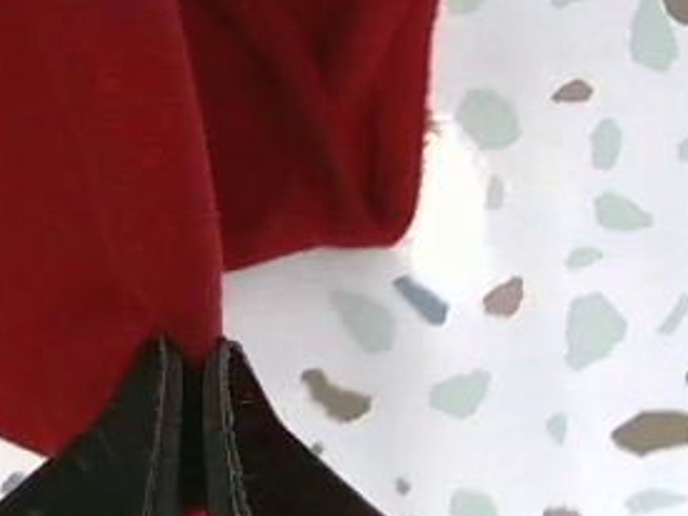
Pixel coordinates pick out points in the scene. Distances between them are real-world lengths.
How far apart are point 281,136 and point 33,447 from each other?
0.093 metres

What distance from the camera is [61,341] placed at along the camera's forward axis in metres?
0.210

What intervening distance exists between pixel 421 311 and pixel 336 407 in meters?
0.034

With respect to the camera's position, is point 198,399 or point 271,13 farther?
point 271,13

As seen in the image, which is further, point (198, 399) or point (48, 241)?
point (48, 241)

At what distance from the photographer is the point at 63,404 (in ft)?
0.704

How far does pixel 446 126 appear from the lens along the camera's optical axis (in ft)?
0.760

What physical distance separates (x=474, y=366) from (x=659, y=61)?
3.30 inches

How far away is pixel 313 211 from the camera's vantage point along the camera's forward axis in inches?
9.02

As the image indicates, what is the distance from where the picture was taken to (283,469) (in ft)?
0.308

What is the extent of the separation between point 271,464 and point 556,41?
6.19 inches

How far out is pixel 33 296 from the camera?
211 millimetres

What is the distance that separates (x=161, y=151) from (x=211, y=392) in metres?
0.037

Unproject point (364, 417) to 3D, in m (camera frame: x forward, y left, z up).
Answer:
(0.257, -0.004, -0.041)

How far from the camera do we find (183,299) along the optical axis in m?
0.141

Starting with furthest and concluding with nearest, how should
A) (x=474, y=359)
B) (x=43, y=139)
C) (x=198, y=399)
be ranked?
(x=474, y=359), (x=43, y=139), (x=198, y=399)

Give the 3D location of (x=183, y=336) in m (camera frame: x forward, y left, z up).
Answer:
(0.143, 0.024, -0.012)

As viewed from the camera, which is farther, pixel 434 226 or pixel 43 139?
pixel 434 226

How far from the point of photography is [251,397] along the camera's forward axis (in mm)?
118

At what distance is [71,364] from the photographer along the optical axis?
210 millimetres

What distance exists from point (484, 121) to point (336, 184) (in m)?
0.037

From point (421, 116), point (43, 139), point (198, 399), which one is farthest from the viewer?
point (421, 116)

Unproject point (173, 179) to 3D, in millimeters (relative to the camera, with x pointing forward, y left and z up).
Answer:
(138, 24, 11)
